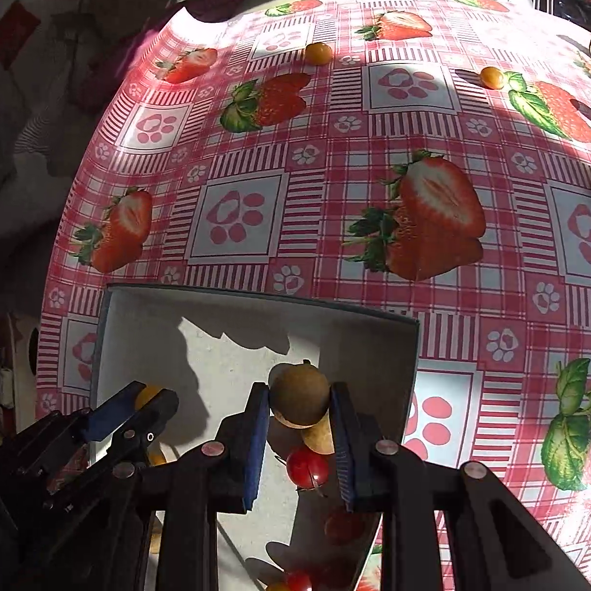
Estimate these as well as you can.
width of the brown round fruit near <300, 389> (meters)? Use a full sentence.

A gripper closing on the brown round fruit near <300, 389> needs an opening of about 0.026 meters.

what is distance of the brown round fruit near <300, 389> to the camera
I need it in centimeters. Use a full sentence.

The brown round fruit near <300, 389> has a depth from the camera of 11.3 centimeters.

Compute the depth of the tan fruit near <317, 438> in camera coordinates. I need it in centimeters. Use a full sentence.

The tan fruit near <317, 438> appears at a camera distance of 13.5 centimeters.

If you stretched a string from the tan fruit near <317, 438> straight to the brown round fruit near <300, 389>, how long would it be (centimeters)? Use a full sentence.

The distance of the tan fruit near <317, 438> from the brown round fruit near <300, 389> is about 3.8 centimeters.

